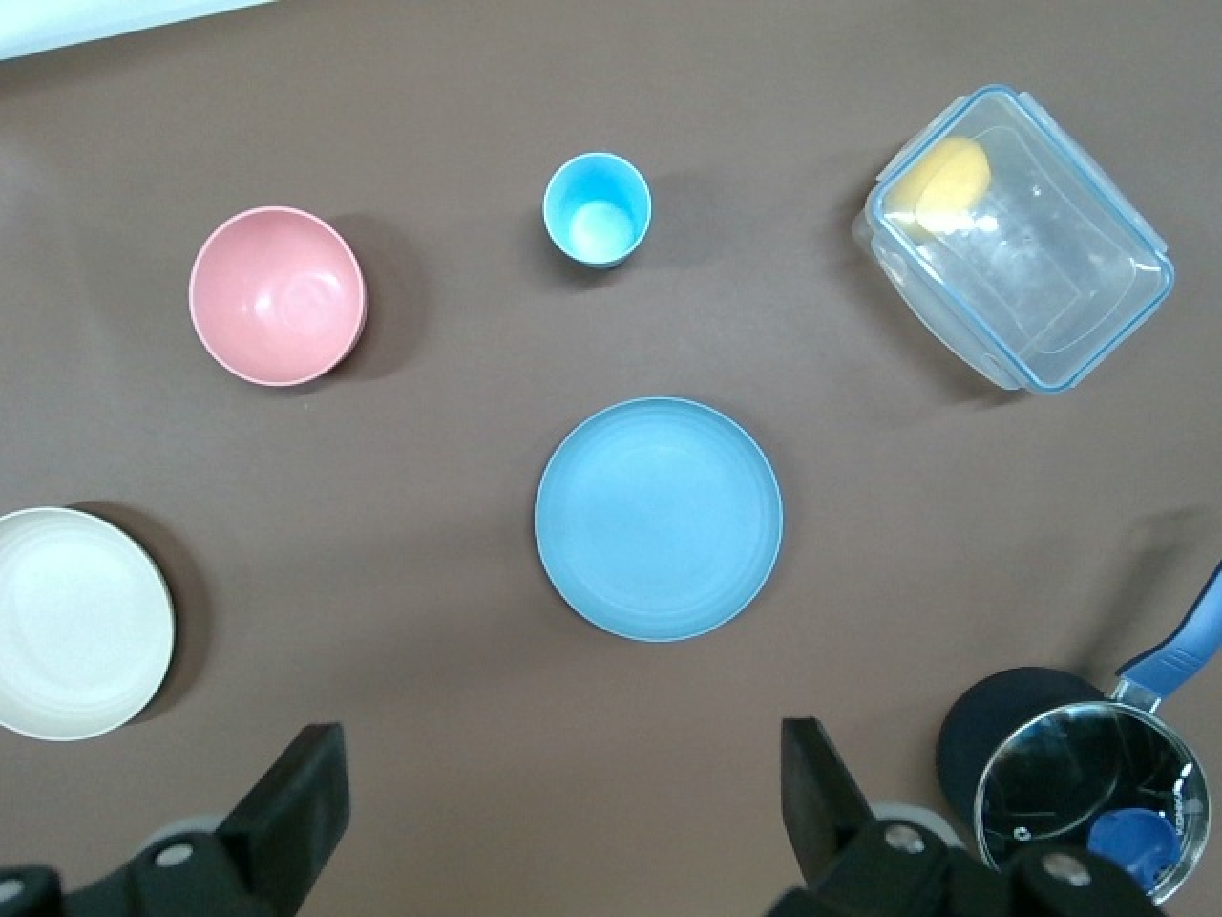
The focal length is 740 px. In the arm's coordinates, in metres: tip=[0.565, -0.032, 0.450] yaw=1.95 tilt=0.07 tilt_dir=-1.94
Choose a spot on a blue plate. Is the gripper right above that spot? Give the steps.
Blue plate: at (659, 495)
Spot straight below the gripper: (624, 495)
Error right in the image: about 0.029 m
Error up in the image: about -0.001 m
Image right, in the arm's axes = (cos(yaw), sin(yaw)) = (cos(1.95), sin(1.95)) = (-0.370, 0.929)
Image up, in the arm's axes = (-sin(yaw), cos(yaw)) = (-0.929, -0.370)
Move = error right * image right + error up * image up = 0.029 * (-0.370, 0.929) + (-0.001) * (-0.929, -0.370) = (-0.010, 0.027) m
Target = tip + move = (0.565, -0.032) + (-0.010, 0.027) = (0.555, -0.005) m
Distance to move = sqrt((-0.010)^2 + 0.027^2) = 0.029 m
Lined up (within 0.02 m)? 0.029 >= 0.02, so no
